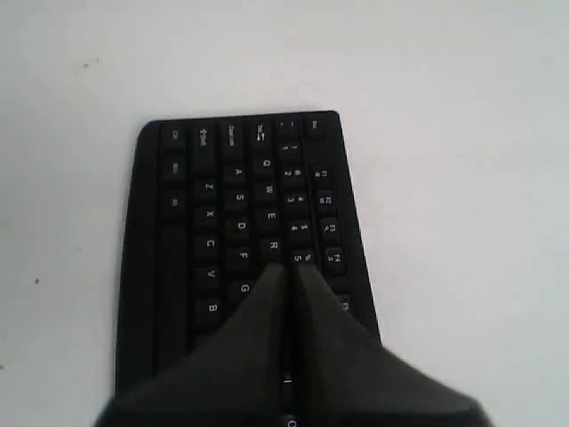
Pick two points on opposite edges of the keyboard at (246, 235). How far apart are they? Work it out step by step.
Physical size ~ 14.6 cm
Edge pixels: (123, 258), (356, 215)
Apparent size = sqrt((356 - 123)**2 + (258 - 215)**2) = 237 px
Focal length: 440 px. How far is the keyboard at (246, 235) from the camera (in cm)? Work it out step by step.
Depth = focal length * physical size / apparent size = 440 * 14.6 / 237 = 27.1 cm
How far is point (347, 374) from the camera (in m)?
0.064
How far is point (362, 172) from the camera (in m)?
0.315
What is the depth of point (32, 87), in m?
0.324
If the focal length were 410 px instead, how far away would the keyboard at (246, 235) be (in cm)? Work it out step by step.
Depth = focal length * physical size / apparent size = 410 * 14.6 / 237 = 25.3 cm
